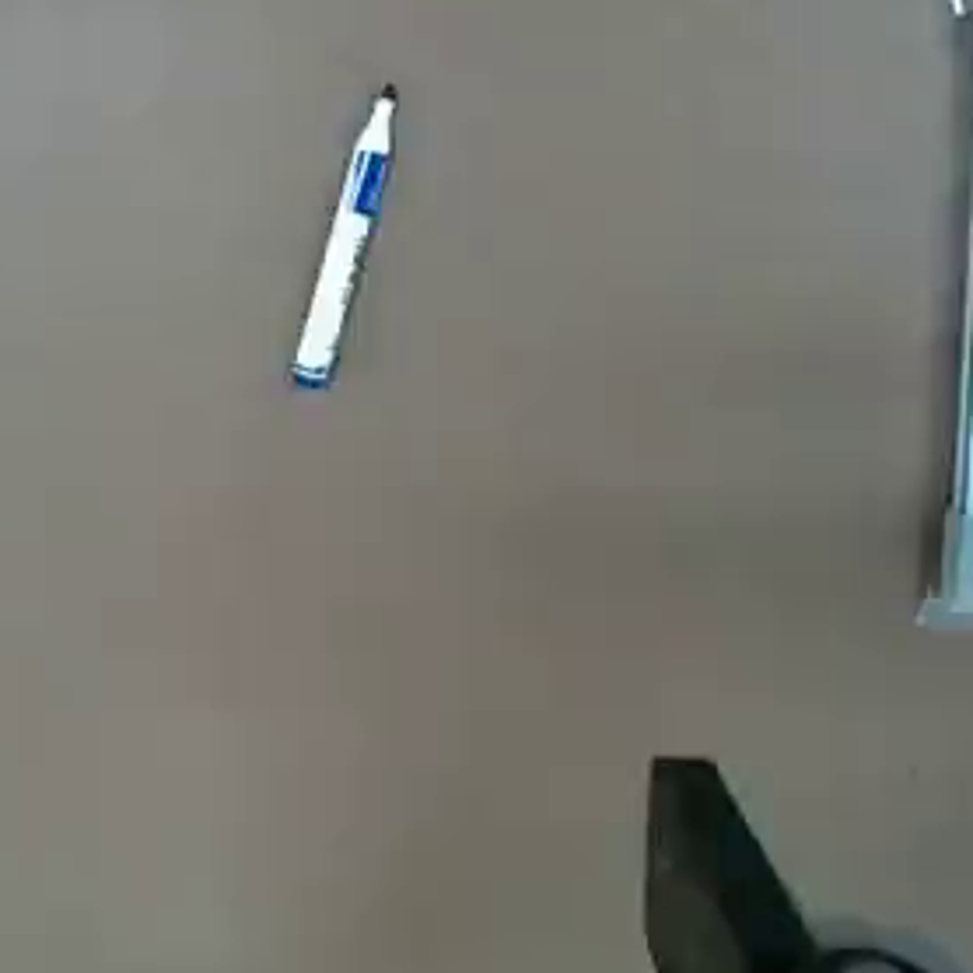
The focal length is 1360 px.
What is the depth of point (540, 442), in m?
0.612
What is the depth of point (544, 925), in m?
0.636
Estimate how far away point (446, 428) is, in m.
0.613
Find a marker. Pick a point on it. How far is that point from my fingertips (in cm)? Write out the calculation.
Where the fingertips would meet: at (259, 778), depth ≈ 15.6 cm
Marker: at (376, 145), depth ≈ 59.1 cm
Forward = object depth − fingertip depth = 59.1 − 15.6 = 43.5 cm
Right of the fingertips ≈ 2.8 cm
Down from the fingertips ≈ -13.4 cm
Total distance = √(forward² + right² + down²) = √(43.5² + 2.8² + (-13.4)²) = 45.6 cm
